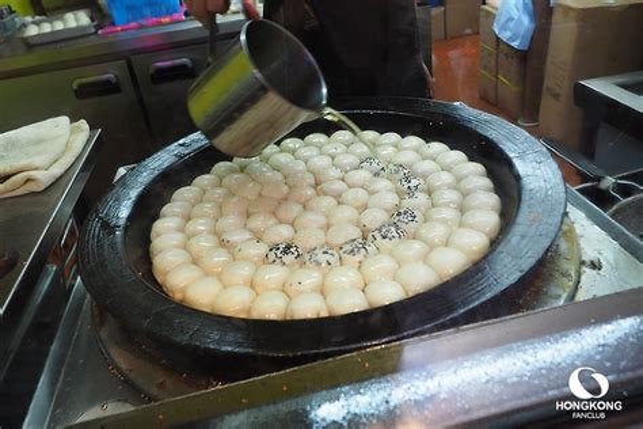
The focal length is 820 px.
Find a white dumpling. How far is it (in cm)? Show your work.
Position in the image: (417, 277)
Opposite edges: (395, 276), (441, 281)
Size in pixels = sqrt((441 - 395)^2 + (281 - 276)^2) = 46 px
Physical size: about 5.7 cm
Depth = focal length * physical size / size in pixels = 820 * 5.7 / 46 = 101.6 cm
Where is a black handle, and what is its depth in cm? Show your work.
Position in the image: (575, 159)
Opposite edges: (540, 139), (605, 177)
Size in pixels = sqrt((605 - 540)^2 + (177 - 139)^2) = 75 px
Physical size: about 10.5 cm
Depth = focal length * physical size / size in pixels = 820 * 10.5 / 75 = 114.8 cm
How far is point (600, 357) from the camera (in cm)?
67.8
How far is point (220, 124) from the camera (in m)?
1.035
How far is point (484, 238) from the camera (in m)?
1.048
